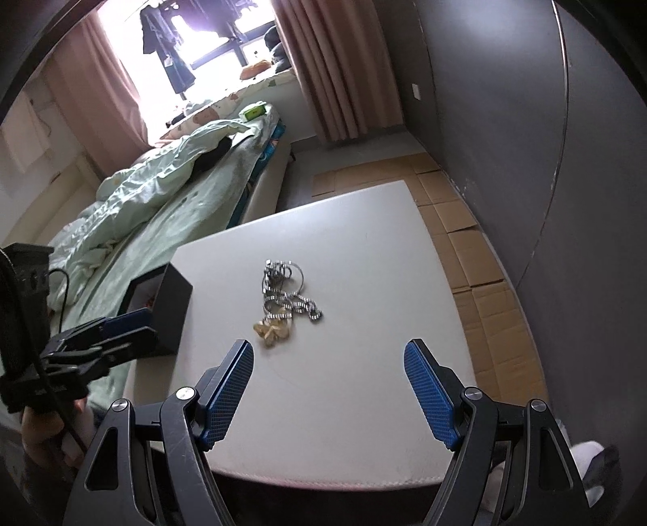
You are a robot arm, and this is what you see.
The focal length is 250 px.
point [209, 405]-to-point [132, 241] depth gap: 53.3 cm
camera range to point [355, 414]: 17.2 cm
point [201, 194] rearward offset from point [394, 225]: 32.9 cm
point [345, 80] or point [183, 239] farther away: Point [345, 80]
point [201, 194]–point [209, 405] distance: 69.0 cm
